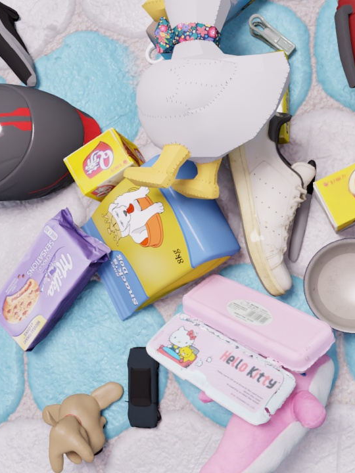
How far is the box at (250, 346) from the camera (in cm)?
73.6
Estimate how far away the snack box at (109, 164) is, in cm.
84.3
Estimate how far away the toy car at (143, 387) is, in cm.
83.8
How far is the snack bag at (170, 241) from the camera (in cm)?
83.1
